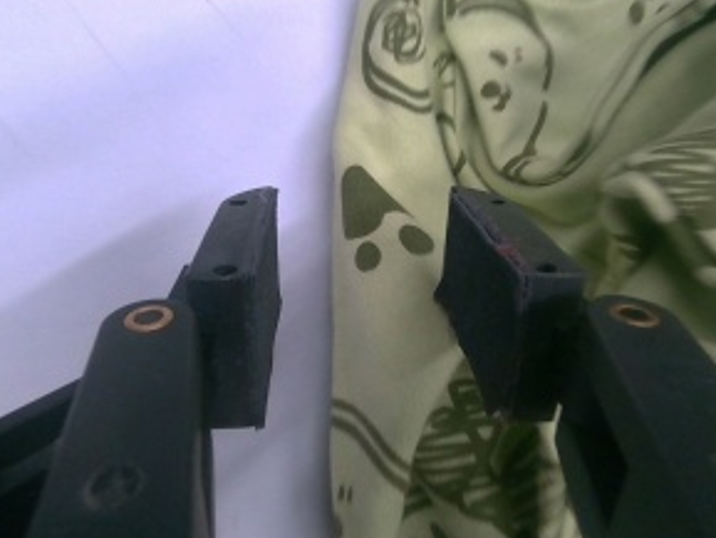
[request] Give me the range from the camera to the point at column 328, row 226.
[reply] 134 millimetres.
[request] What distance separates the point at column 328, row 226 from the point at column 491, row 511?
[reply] Roughly 76 millimetres in a straight line.
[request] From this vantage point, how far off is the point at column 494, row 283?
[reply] Somewhere near 91 millimetres.
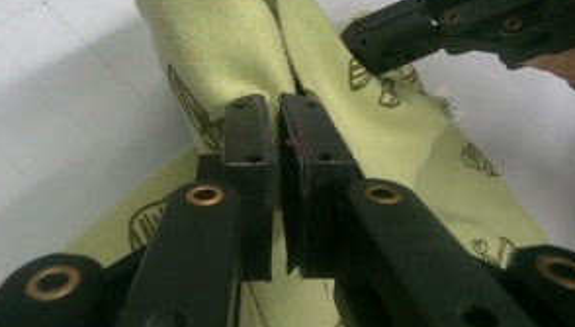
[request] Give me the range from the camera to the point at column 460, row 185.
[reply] 252 millimetres.
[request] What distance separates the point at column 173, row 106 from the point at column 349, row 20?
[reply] Roughly 141 millimetres in a straight line.
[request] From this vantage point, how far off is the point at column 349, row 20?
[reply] Somewhere near 280 millimetres.
